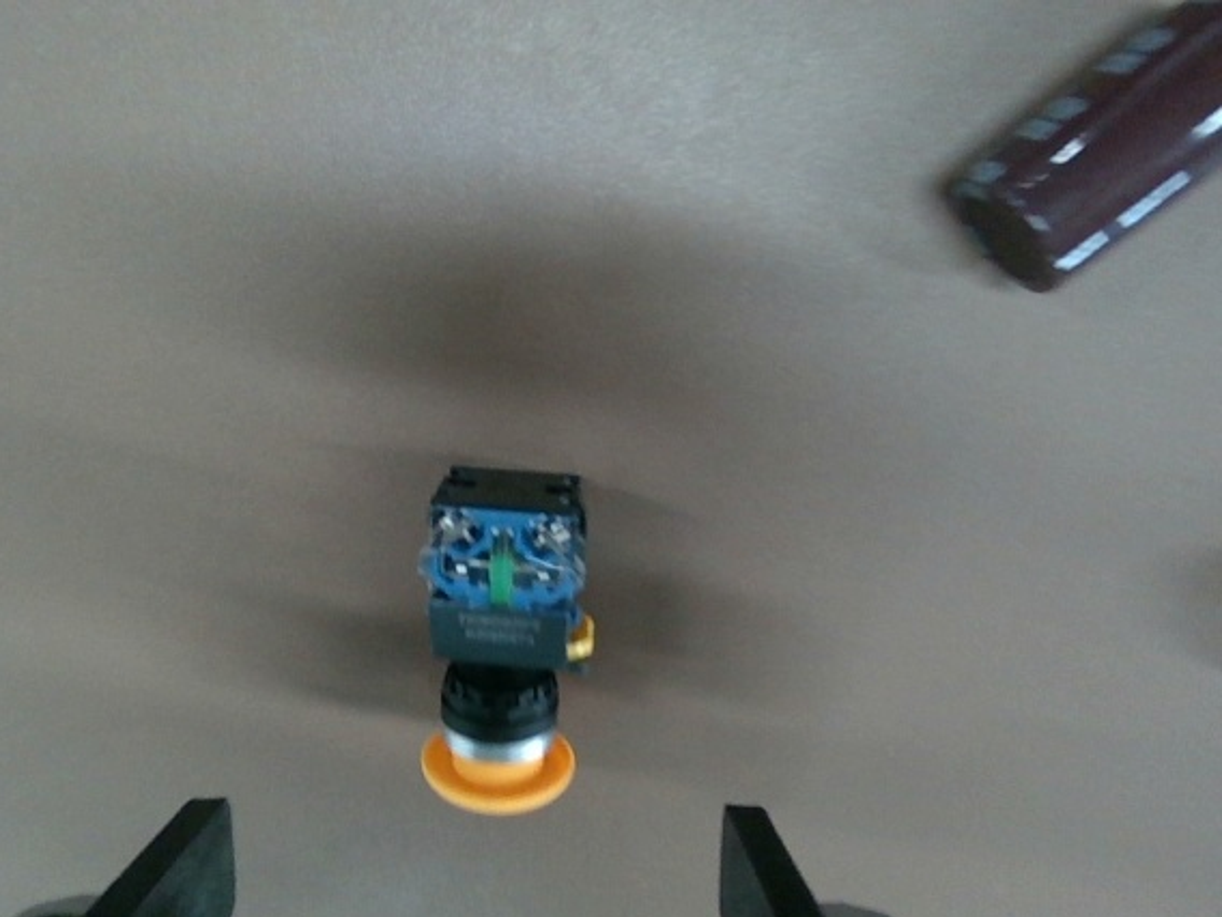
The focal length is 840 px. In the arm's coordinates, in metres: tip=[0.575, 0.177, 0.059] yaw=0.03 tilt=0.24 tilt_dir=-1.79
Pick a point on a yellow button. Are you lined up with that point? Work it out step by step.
Yellow button: pixel (500, 646)
Where the gripper would land: (500, 720)
Gap right in the image ≈ 0.001 m
Gap up in the image ≈ 0.020 m
Image right, in the arm's axes = (cos(yaw), sin(yaw)) = (cos(0.03), sin(0.03)) = (1.000, 0.030)
Image up, in the arm's axes = (-sin(yaw), cos(yaw)) = (-0.030, 1.000)
Move = gap right × image right + gap up × image up = 0.001 × (1.000, 0.030) + 0.020 × (-0.030, 1.000) = (0.000, 0.020) m
Target = tip + move = (0.575, 0.177) + (0.000, 0.020) = (0.575, 0.197) m
Distance to move = √(0.000² + 0.020²) = 0.02000 m
Lined up (within 0.02 m)? 0.02000 ≥ 0.02, so no
